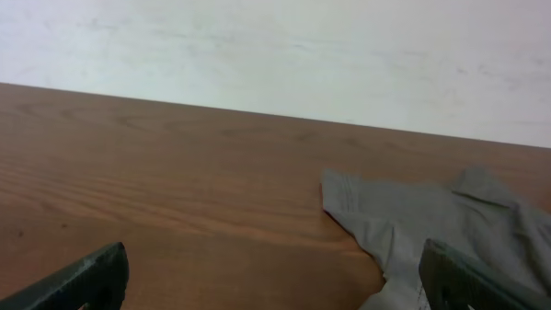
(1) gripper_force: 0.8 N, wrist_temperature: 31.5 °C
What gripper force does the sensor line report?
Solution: 0.8 N
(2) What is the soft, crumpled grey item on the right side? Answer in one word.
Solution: Cloth
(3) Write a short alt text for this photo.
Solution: A crumpled grey cloth lies on a brown wooden surface in front of a pale background, with dark gripper tips at the lower corners.
(4) How far does the point at [499, 77] sit from the point at [335, 57]? [metres]
Solution: 0.287
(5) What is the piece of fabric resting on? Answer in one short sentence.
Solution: The fabric is resting on a brown wooden surface.
(6) If you measured from the camera, would the point at [106, 111] or the point at [472, 283] be closer?
Solution: point at [472, 283]
